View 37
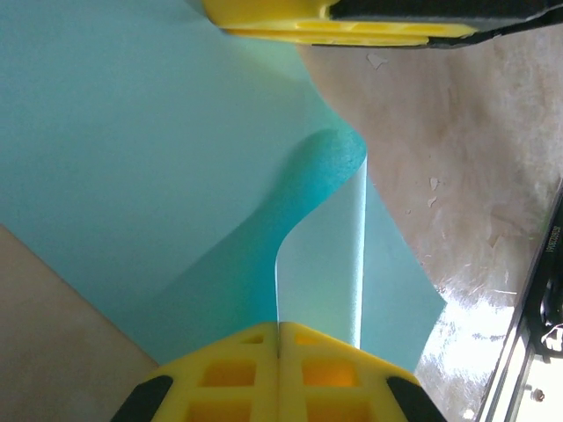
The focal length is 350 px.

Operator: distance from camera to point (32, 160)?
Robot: Its depth is about 0.070m.
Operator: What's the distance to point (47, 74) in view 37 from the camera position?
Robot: The camera is 0.072m from point (47, 74) in view 37.
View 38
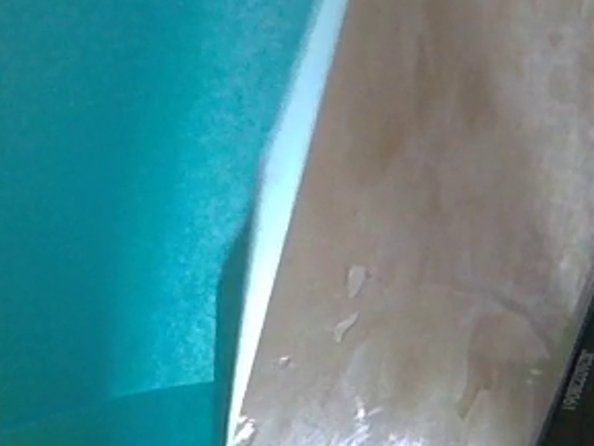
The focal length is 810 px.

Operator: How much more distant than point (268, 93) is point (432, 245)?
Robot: About 0.089m further away.
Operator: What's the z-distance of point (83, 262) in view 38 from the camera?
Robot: I'd estimate 0.093m.
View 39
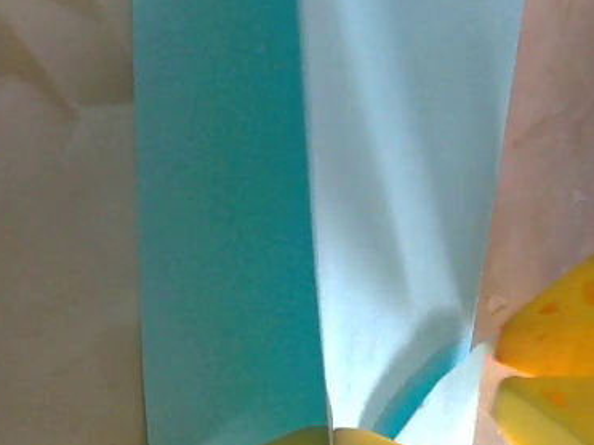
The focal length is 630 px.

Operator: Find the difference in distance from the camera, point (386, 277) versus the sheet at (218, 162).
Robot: 0.037m.
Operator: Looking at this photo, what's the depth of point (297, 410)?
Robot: 0.111m from the camera.
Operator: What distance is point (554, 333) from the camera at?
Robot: 0.160m, roughly.
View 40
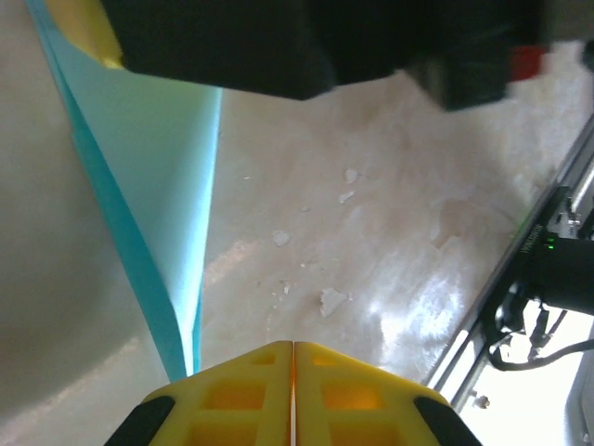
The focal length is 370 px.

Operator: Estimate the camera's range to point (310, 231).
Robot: Looks like 0.154m.
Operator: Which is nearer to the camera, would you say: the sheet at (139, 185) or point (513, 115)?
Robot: That would be the sheet at (139, 185).
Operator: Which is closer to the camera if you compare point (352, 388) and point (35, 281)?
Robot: Point (352, 388), I think.
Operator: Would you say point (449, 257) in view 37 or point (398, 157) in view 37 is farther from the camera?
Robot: Probably point (449, 257) in view 37.
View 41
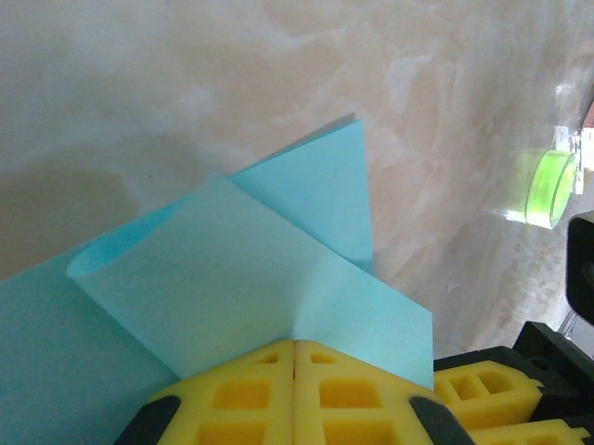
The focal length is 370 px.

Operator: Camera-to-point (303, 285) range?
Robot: Point (303, 285) sits about 0.087m away.
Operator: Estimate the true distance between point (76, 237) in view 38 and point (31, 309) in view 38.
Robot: Close to 0.010m.
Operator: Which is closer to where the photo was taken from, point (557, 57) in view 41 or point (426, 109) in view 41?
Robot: Point (426, 109) in view 41 is in front.
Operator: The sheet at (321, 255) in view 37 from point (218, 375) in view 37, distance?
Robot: Looks like 0.061m.
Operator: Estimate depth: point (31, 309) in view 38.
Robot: Looks like 0.087m.
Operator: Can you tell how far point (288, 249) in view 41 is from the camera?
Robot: Somewhere near 0.081m.
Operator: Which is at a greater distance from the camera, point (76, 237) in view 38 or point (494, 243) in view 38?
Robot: Point (494, 243) in view 38 is deeper.
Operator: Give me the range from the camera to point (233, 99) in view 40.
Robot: 0.125m.
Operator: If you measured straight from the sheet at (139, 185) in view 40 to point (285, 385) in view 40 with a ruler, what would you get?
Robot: approx 0.071m
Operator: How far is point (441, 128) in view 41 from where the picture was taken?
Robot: Roughly 0.120m.
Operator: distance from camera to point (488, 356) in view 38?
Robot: Depth: 0.261m.
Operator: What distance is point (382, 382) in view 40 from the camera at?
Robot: 0.070m or so.
